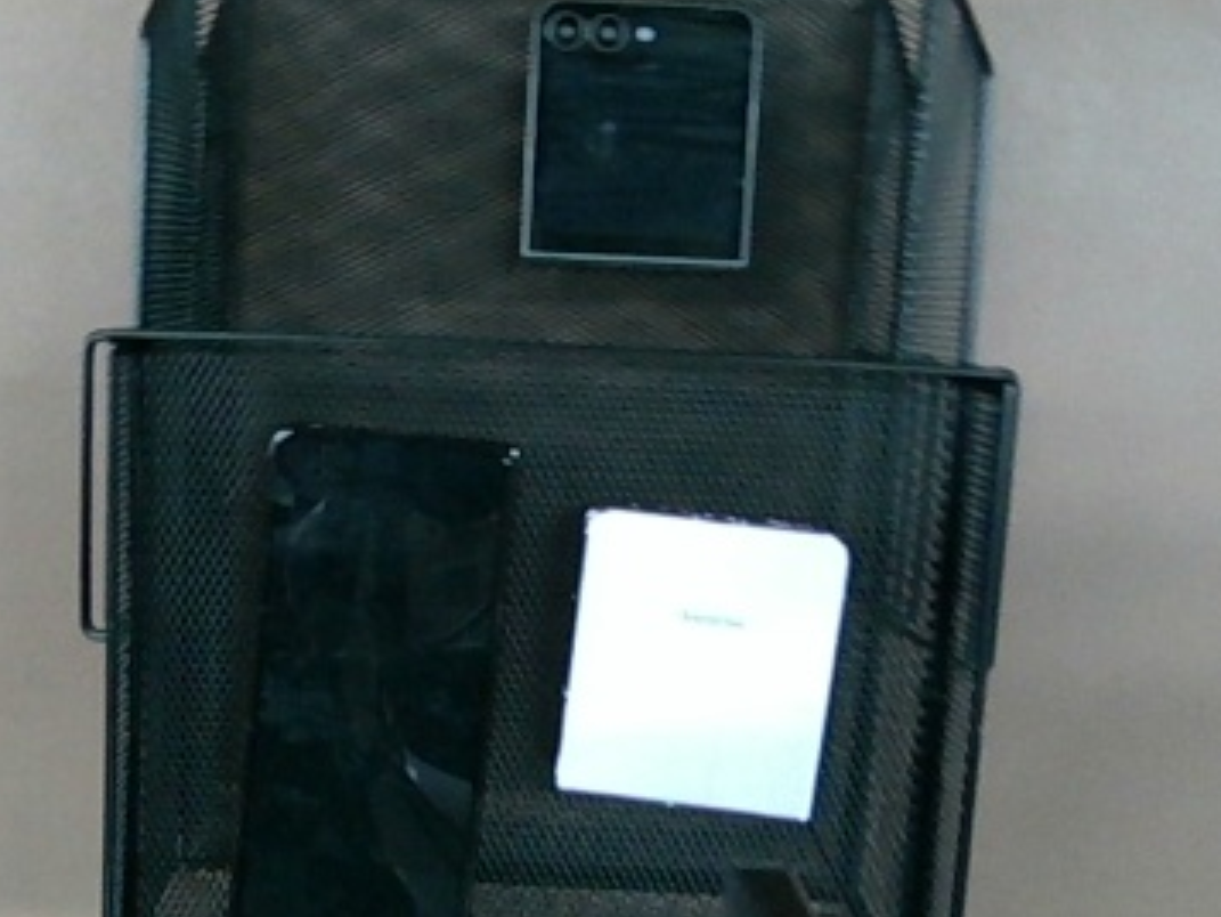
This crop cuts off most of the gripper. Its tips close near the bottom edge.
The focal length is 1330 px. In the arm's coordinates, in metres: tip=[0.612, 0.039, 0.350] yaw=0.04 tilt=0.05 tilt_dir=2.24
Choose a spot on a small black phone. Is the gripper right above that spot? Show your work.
Small black phone: pixel (381, 521)
Spot straight below the gripper: (412, 566)
Offset right in the image ≈ -0.009 m
Offset up in the image ≈ 0.013 m
Image right, in the arm's axes = (cos(yaw), sin(yaw)) = (cos(0.04), sin(0.04)) = (0.999, 0.040)
Image up, in the arm's axes = (-sin(yaw), cos(yaw)) = (-0.040, 0.999)
Move = offset right × image right + offset up × image up = -0.009 × (0.999, 0.040) + 0.013 × (-0.040, 0.999) = (-0.010, 0.013) m
New position = tip + move = (0.612, 0.039) + (-0.010, 0.013) = (0.602, 0.052) m
Length of the move = √((-0.010)² + 0.013²) = 0.016 m
Lined up (within 0.02 m)? 0.016 < 0.02, so yes
